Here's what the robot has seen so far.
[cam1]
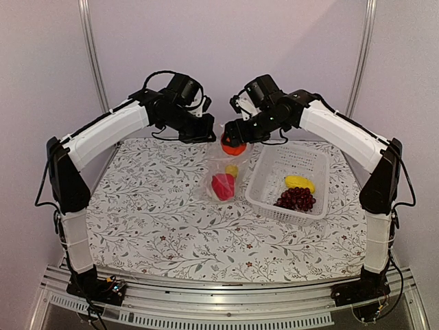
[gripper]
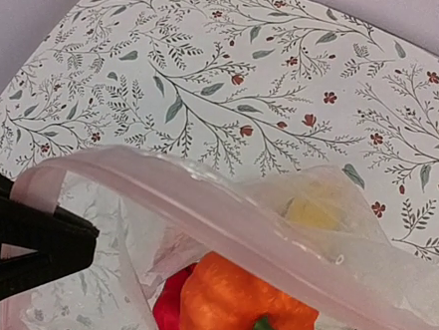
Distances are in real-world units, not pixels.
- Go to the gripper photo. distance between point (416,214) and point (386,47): 22 cm
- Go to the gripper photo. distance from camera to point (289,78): 40 cm
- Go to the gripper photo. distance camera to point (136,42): 48 cm
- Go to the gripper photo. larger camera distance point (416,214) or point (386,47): Point (386,47)
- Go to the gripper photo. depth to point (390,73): 38 cm
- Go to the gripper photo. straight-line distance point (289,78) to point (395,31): 18 cm
